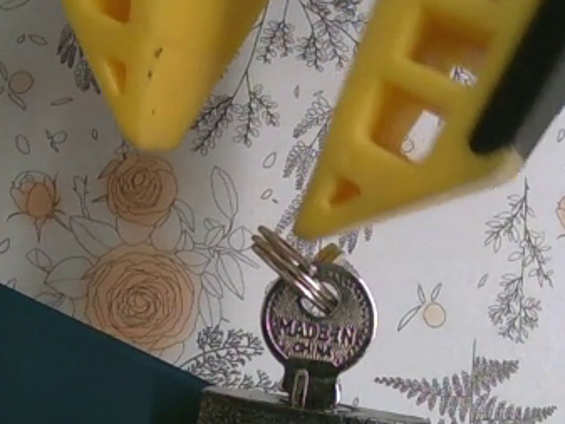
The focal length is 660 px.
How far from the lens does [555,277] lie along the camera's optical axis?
0.230 metres

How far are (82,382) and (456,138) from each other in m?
0.067

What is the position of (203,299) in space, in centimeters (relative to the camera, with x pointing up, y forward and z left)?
(-3.1, 23.0, 2.8)

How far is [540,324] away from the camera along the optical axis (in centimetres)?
22.5

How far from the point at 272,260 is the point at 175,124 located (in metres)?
0.050

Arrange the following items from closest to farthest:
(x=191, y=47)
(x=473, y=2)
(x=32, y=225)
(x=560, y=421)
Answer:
(x=473, y=2)
(x=191, y=47)
(x=560, y=421)
(x=32, y=225)

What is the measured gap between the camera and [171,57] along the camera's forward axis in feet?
0.395

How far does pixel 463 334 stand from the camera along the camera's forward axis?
0.224 metres

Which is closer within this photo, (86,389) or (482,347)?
(86,389)

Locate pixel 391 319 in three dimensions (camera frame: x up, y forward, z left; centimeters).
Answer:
(-3.8, 22.6, -3.8)

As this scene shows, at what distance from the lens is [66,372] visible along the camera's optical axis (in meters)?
0.100

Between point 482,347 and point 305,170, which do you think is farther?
point 305,170

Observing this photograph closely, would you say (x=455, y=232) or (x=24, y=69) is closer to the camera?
(x=455, y=232)

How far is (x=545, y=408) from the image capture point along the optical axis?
217mm

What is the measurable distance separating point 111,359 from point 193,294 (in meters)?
0.130

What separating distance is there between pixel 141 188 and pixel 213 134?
0.033 meters

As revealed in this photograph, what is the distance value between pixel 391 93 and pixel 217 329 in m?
0.149

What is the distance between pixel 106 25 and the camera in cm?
11.6

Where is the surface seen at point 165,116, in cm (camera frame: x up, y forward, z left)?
(1.8, 12.7, 2.2)

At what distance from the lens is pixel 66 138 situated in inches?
9.79

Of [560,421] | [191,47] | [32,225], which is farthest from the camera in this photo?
[32,225]

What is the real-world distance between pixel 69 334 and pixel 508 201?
0.180 meters

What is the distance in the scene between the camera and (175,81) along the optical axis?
12.5 cm
